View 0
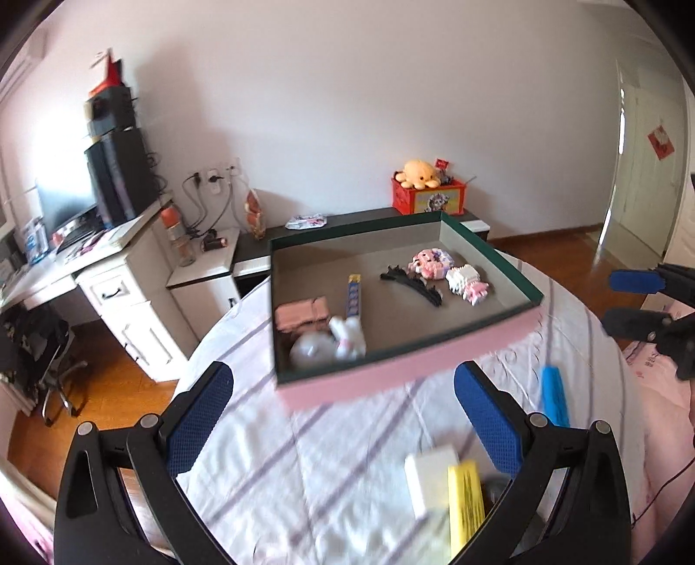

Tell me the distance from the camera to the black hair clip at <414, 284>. 13 inches.
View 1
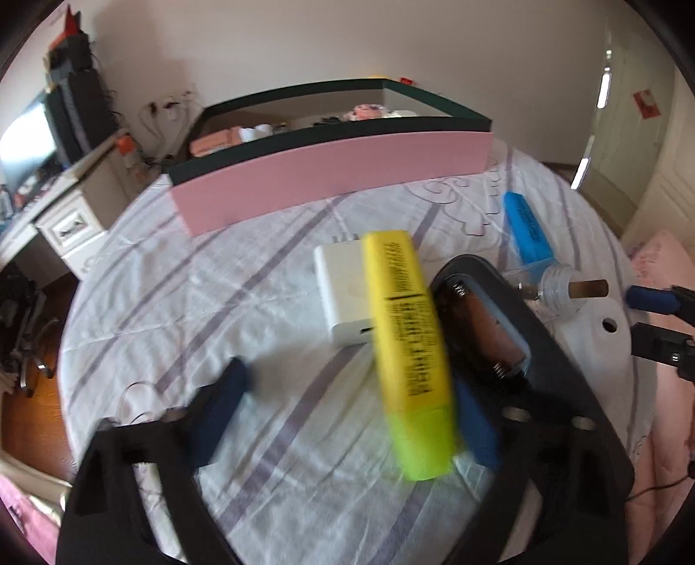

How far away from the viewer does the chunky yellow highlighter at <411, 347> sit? 4 inches.
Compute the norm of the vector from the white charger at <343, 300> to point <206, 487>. 4 inches.
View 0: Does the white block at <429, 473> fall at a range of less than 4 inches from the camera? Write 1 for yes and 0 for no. 0
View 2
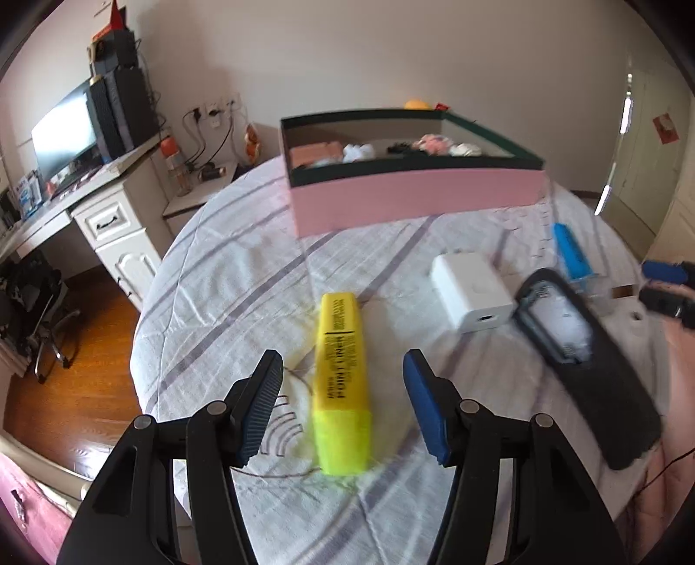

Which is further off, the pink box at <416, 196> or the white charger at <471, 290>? The pink box.
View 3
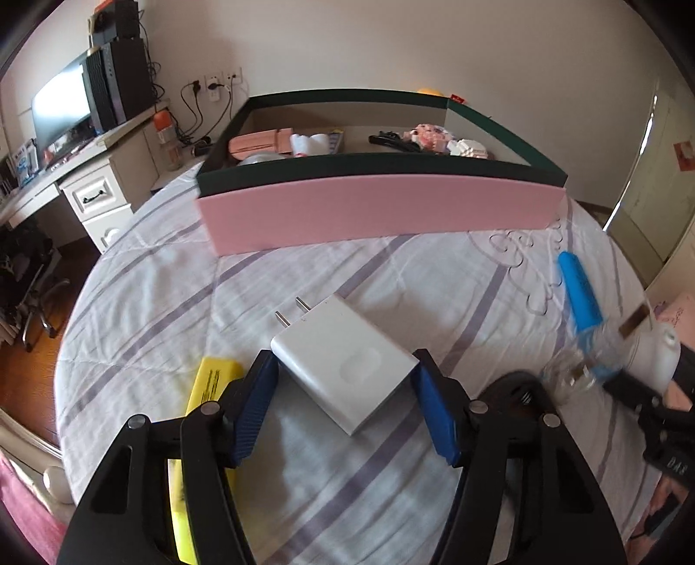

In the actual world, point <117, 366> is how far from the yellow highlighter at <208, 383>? 3 inches.
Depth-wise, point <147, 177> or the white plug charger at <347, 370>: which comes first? The white plug charger at <347, 370>.
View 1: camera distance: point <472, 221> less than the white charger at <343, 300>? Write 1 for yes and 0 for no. 0
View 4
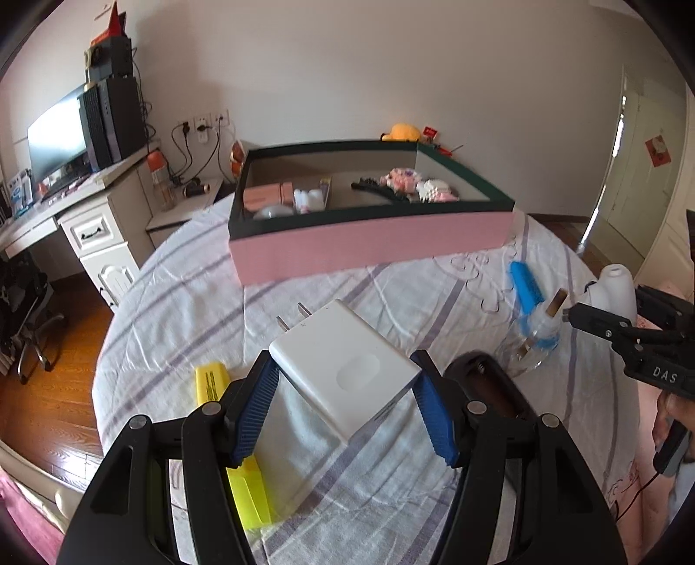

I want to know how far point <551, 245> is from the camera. 11 inches.
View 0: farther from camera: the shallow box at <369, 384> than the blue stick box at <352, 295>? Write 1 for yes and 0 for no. 0
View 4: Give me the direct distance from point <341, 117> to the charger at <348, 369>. 52 inches.
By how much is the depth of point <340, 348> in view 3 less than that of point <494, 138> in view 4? 47 inches.
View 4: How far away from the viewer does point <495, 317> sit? 8 inches.
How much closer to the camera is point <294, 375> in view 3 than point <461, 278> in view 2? 2 inches.
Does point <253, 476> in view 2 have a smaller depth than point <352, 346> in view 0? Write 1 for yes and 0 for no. 1
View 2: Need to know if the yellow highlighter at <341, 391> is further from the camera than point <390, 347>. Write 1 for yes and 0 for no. 0
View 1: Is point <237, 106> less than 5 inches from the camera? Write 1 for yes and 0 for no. 0
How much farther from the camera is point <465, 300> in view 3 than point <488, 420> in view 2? 3 inches.
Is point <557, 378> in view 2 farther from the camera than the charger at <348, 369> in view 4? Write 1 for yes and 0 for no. 1
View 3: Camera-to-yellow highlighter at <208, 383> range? 4 inches.
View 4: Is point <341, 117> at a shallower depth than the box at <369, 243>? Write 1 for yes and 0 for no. 0
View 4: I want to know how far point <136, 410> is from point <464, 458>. 7 inches.
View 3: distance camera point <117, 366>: 4 inches.
